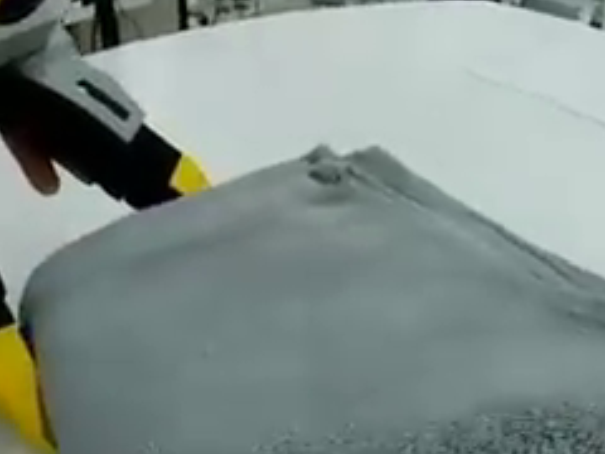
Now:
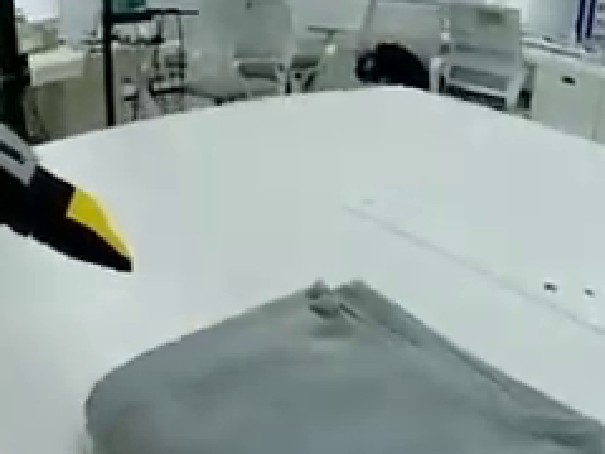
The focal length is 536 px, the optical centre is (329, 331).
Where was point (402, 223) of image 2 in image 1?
[531, 91]
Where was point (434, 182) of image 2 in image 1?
[549, 68]
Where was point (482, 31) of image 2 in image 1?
out of view
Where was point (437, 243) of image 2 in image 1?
[568, 107]
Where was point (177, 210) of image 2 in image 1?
[314, 75]
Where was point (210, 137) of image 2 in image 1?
[321, 29]
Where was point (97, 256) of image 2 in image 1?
moved
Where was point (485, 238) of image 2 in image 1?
out of view
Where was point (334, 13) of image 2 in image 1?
out of view
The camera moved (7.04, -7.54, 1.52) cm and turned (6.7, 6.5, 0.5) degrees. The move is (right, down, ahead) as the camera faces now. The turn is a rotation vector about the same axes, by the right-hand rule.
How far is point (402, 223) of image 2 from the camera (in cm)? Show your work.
Same point in image 1: (531, 91)
Lens distortion: too large to triangulate
Estimated depth ≈ 46.9 cm
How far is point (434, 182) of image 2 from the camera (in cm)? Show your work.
Same point in image 1: (549, 68)
Lens distortion: too large to triangulate
Estimated depth ≈ 56.4 cm
